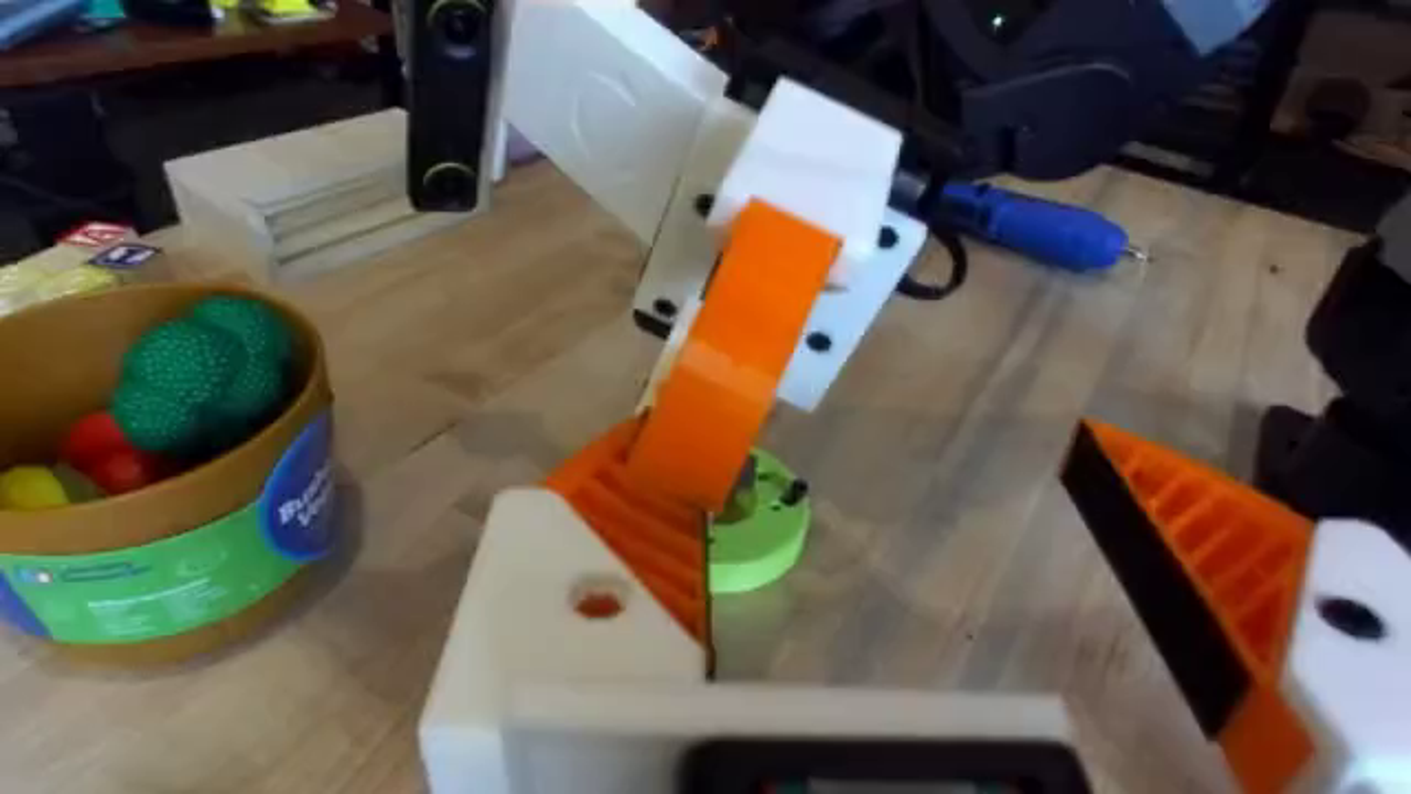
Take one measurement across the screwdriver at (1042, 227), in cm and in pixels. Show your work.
Physical span ≈ 4.6 cm
Endpoints: (1036, 259), (1049, 201)
Span in the image = √((1049 − 1036)² + (259 − 201)²) = 59 px
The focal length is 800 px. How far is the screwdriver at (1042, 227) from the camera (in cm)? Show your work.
Distance from the camera = focal length × physical span / span in the image = 800 × 4.6 / 59 = 62.4 cm
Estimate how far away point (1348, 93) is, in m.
1.690
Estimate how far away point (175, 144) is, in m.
2.459
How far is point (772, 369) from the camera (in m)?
0.132
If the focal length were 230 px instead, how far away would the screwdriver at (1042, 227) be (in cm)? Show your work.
Distance from the camera = focal length × physical span / span in the image = 230 × 4.6 / 59 = 17.9 cm
